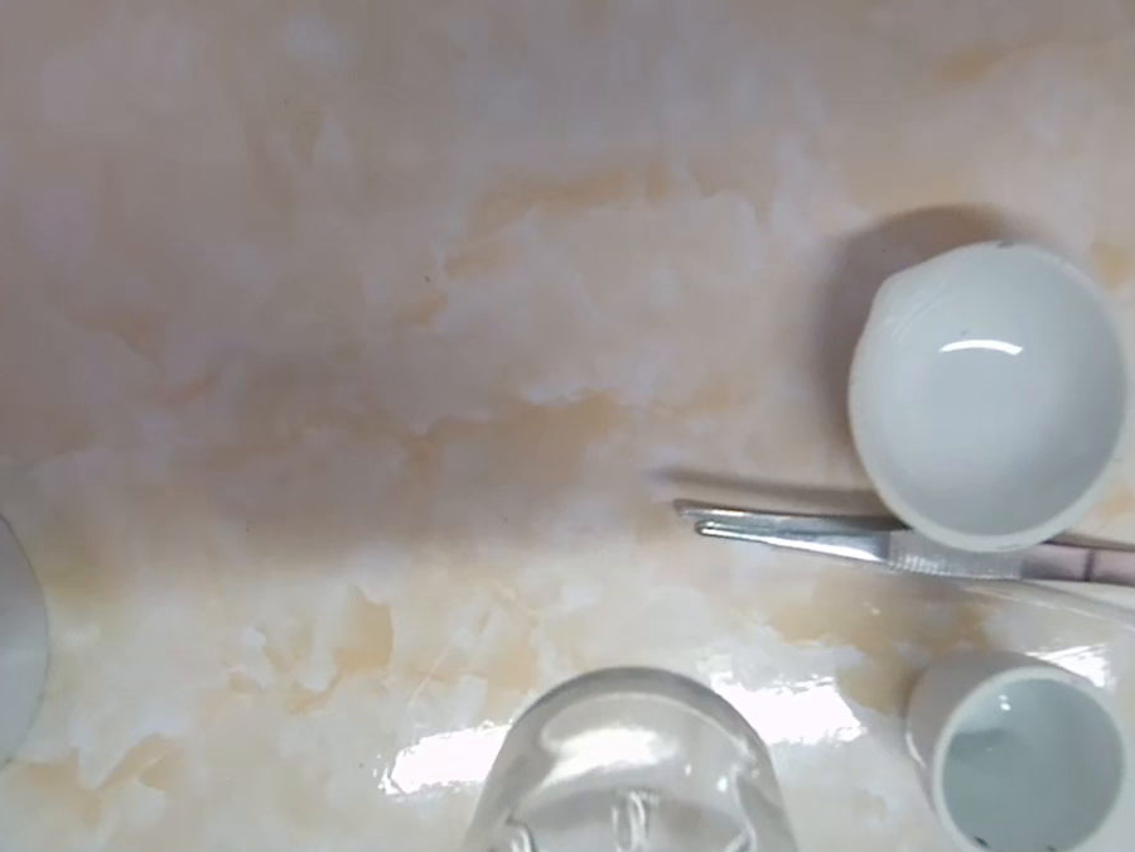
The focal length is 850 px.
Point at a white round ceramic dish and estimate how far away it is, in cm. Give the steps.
Location: (990, 366)
Edge pixels: (849, 396), (1129, 396)
Span in pixels = 1129 - 849 = 280 px
True span ~ 6.5 cm
Depth = focal length * true span / span in pixels = 850 * 6.5 / 280 = 19.7 cm
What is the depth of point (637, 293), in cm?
20.8
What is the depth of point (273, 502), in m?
0.210
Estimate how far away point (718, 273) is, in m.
0.209
